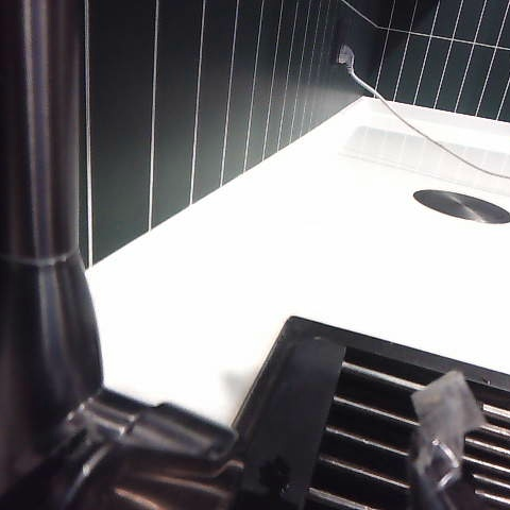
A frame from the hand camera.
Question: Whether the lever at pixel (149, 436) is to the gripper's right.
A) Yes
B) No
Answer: B)

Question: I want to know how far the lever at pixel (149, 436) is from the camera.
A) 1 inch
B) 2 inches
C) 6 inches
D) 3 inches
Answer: C)

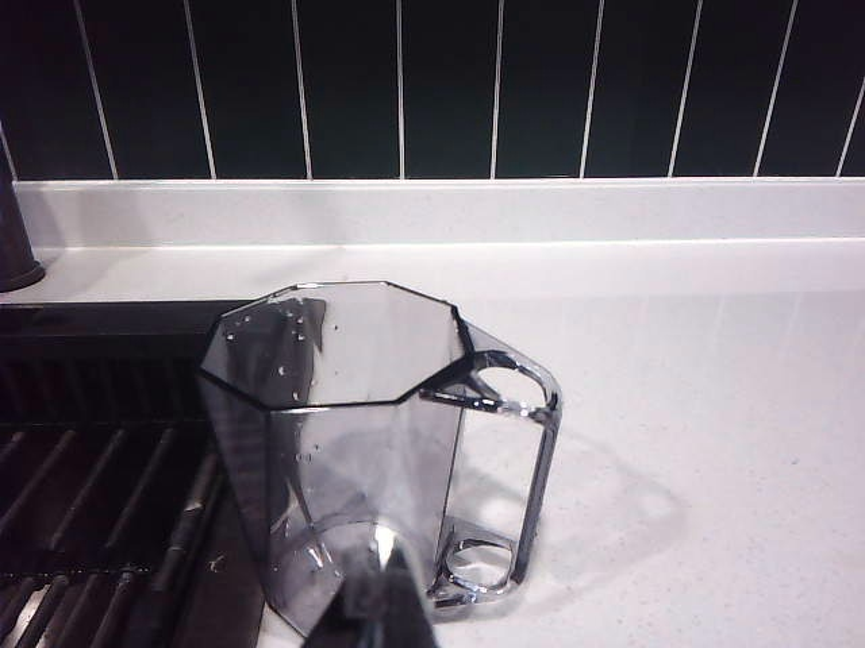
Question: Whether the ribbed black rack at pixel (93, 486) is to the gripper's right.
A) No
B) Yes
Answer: A)

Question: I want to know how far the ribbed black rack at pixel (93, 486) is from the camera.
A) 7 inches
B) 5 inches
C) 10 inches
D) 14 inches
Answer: D)

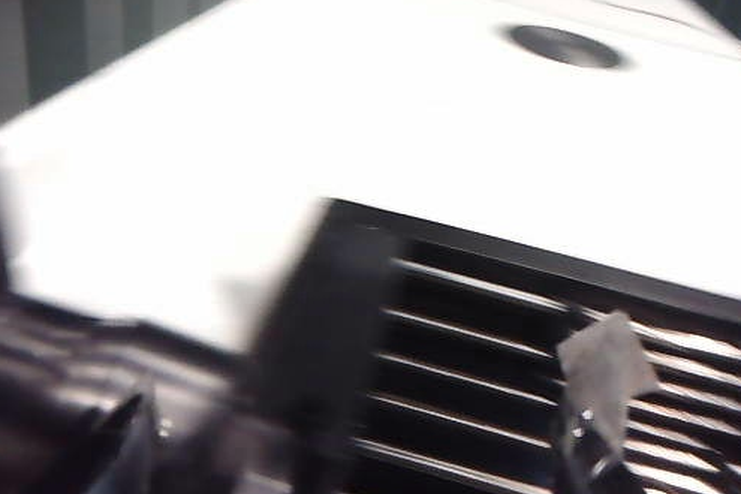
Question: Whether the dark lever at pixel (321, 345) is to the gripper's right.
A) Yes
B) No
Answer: B)

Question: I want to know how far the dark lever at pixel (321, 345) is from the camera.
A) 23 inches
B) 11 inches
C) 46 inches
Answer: B)

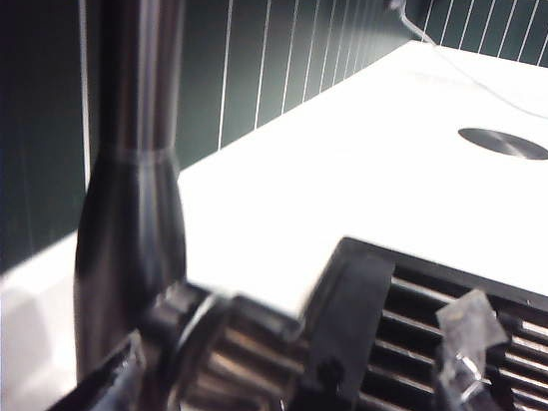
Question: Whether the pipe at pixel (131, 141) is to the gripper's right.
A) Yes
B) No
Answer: B)

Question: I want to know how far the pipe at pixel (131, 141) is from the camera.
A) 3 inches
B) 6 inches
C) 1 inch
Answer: B)

